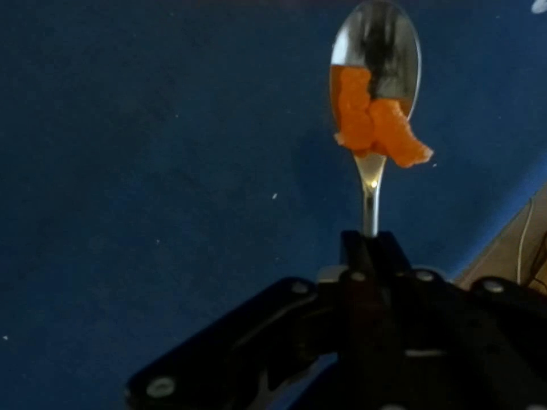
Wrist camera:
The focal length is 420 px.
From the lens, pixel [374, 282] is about one hundred twenty-four millimetres away.
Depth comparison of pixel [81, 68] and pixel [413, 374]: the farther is pixel [81, 68].
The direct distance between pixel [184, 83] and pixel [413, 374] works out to one hundred sixty-nine millimetres.
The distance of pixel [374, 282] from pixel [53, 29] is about one hundred seventy-nine millimetres.
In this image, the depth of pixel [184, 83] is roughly two hundred three millimetres.
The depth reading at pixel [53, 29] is one hundred ninety-five millimetres.
